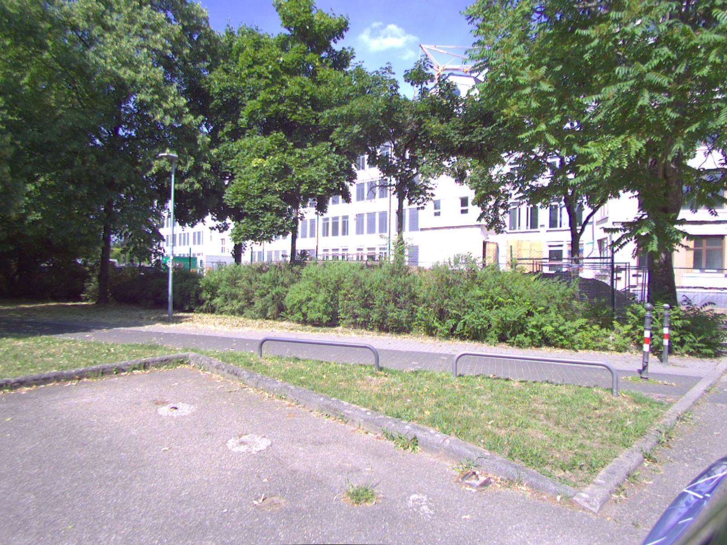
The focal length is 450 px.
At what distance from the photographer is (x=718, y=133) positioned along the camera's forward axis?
23.4 ft

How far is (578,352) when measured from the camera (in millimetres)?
9039

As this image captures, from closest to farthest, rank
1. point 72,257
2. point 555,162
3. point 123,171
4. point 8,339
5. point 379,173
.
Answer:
1. point 8,339
2. point 555,162
3. point 379,173
4. point 123,171
5. point 72,257

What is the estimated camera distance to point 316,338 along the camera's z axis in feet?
31.9

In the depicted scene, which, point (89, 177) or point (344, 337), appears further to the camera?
point (89, 177)

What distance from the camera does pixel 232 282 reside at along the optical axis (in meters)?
13.7

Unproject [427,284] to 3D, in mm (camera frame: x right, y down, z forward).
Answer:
(1514, 262, 10809)

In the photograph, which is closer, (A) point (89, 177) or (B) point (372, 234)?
(A) point (89, 177)

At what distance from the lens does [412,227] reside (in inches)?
2057

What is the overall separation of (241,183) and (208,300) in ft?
11.9

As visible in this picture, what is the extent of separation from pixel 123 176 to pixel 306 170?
5.87m

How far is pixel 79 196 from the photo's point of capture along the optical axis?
12.3 metres

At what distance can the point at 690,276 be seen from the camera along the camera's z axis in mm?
32342

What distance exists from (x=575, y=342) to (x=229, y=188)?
9.84 metres

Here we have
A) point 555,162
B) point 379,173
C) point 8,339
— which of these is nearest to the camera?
point 8,339

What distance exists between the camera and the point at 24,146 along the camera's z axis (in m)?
11.9

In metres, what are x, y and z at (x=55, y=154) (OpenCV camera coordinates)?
(-8.94, -3.31, 12.54)

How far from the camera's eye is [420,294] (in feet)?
34.7

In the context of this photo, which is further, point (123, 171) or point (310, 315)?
point (123, 171)

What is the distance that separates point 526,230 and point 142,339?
40.0m

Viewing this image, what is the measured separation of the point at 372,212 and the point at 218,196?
41928mm

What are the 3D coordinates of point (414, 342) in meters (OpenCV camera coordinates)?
(1.08, 1.44, 9.75)

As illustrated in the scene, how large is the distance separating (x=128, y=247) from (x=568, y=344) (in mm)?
12867
